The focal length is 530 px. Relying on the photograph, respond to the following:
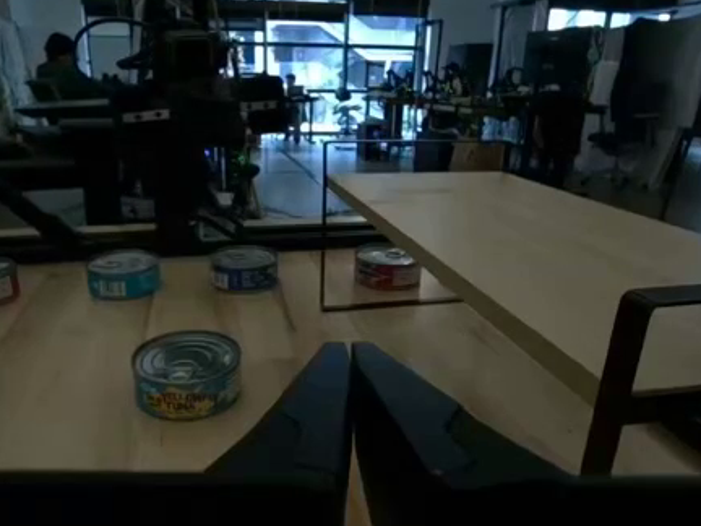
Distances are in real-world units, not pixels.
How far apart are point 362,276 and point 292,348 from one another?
0.592 ft

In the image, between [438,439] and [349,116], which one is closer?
[438,439]

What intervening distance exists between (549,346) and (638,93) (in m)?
3.75

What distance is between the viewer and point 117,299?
1.858ft

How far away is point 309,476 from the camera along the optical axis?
0.06m

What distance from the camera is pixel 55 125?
1055 millimetres

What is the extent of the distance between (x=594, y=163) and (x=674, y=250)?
3780 millimetres

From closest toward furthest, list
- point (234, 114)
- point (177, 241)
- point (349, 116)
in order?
point (234, 114) → point (177, 241) → point (349, 116)

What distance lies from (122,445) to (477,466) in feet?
1.12

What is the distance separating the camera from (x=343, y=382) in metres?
0.08

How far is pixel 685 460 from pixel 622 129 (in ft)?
11.61

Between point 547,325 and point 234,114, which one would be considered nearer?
point 547,325

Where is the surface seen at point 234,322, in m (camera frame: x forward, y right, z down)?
(0.530, -0.119, 0.061)

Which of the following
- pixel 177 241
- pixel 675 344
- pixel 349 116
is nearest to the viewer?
pixel 675 344

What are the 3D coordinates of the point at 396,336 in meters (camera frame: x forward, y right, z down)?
(0.520, 0.044, 0.072)

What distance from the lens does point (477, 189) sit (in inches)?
19.59

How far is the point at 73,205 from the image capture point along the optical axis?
1.07 m

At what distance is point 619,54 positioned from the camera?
11.399 ft

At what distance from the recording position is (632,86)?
134.17 inches

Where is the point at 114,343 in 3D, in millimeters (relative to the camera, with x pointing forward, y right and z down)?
(474, -222, 76)

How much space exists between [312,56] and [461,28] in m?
1.21

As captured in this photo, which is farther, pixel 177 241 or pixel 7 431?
pixel 177 241

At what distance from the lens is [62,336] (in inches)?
18.83
